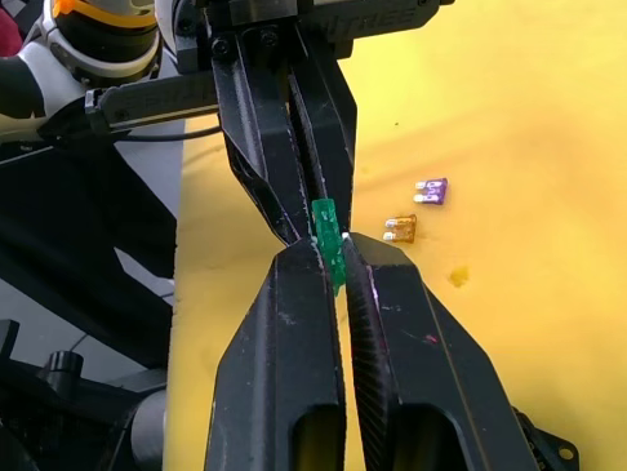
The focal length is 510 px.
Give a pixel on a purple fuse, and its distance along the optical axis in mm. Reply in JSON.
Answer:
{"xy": [432, 190], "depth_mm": 307}

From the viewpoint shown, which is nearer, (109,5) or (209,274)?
(109,5)

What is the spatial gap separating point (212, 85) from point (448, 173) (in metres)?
0.198

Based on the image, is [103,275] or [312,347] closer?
[312,347]

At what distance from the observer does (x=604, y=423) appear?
21.2 centimetres

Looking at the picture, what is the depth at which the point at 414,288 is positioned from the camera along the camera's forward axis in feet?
0.246

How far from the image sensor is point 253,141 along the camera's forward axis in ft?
0.398

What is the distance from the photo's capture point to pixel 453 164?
316mm

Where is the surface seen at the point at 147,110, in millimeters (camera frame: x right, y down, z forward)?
(-51, -39, 151)

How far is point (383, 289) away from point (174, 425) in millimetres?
253

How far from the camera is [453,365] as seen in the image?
0.066 meters

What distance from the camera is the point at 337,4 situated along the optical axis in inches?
5.45

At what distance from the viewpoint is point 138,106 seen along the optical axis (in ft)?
0.492

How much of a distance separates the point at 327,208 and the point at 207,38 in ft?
0.251

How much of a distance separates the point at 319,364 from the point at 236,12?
0.106m

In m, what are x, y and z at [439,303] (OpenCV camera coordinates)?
(0.018, 0.010, 0.074)

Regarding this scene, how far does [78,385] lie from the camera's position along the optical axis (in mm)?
612

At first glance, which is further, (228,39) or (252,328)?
(228,39)

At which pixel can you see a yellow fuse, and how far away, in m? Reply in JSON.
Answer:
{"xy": [400, 227], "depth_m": 0.301}
